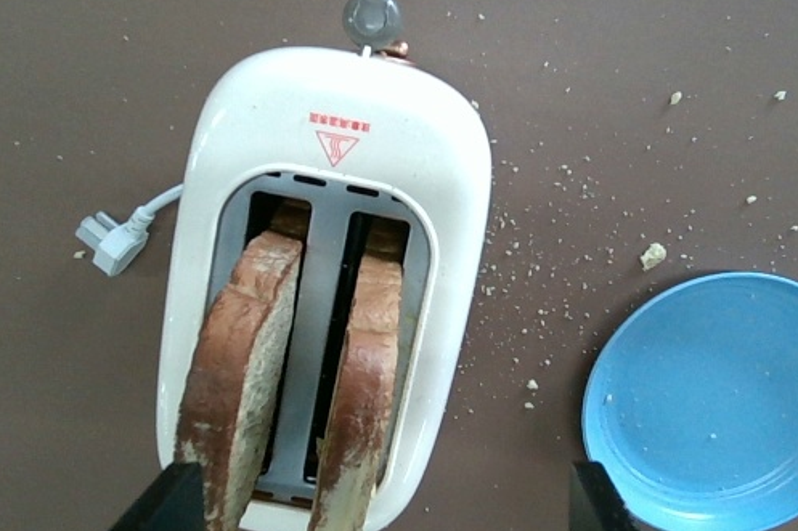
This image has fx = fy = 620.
Q1. Does reaching the blue plate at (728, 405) mean moving the hand left or right? Answer in a sentence.
A1. The lateral correction needed for the blue plate is to the right.

Q2. From the wrist camera's point of view, how high or low is the bread slice at (363, 392) relative to the gripper's aim? In centimetres, please. Answer in a sentence.
A2. In the gripper's frame, the bread slice at (363, 392) sits relative to its pointing line, up or down, at 1.1 cm up.

Q3. How far does the bread slice at (363, 392) sit to either side of the jaws? In centimetres, please. Answer in a sentence.
A3. Measured sideways from the fingers, the position of the bread slice at (363, 392) is 1.0 cm to the left.

